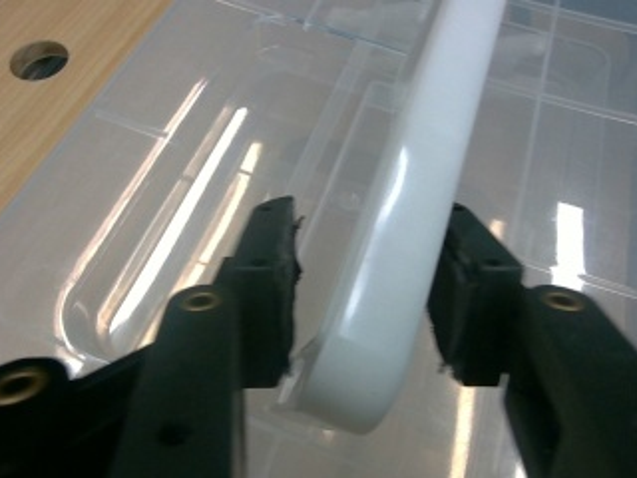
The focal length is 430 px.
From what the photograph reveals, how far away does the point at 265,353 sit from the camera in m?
0.086

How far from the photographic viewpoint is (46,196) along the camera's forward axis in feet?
1.065

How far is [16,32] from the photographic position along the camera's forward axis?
400 millimetres

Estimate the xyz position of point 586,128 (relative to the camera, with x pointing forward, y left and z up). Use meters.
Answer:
(0.364, -0.230, 0.095)

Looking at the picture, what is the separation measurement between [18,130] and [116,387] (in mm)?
370

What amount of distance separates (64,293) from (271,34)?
0.286m

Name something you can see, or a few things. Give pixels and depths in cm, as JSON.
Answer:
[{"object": "white flat handle", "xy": [423, 180], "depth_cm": 9.3}]

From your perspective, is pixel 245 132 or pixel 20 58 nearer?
pixel 245 132

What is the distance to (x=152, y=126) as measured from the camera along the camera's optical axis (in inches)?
14.00

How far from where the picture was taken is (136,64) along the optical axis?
0.385 meters

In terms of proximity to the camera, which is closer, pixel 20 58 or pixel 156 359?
pixel 156 359

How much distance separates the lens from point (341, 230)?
31.7 cm

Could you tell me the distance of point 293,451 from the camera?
253 mm

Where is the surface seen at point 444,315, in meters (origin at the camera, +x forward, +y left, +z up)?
(0.092, -0.027, -0.016)

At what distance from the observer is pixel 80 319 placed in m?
0.284

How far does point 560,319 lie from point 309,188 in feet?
0.893

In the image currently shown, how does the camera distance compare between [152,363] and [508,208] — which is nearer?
[152,363]

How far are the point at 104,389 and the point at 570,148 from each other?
0.388 metres
